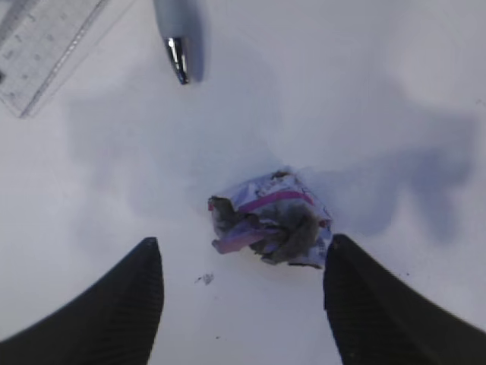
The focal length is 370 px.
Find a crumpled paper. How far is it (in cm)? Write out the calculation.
Position in the image: (269, 220)
Edges: (266, 262), (274, 171)
Size in pixels = sqrt((274 - 266)^2 + (262 - 171)^2) = 91 px
Real size: about 3.3 cm
Distance from the camera = focal length * real size / size in pixels = 370 * 3.3 / 91 = 13.4 cm
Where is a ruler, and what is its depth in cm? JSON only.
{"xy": [47, 47], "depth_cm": 14.4}
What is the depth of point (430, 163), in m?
0.137
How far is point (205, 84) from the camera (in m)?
0.141
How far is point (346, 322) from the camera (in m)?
0.099
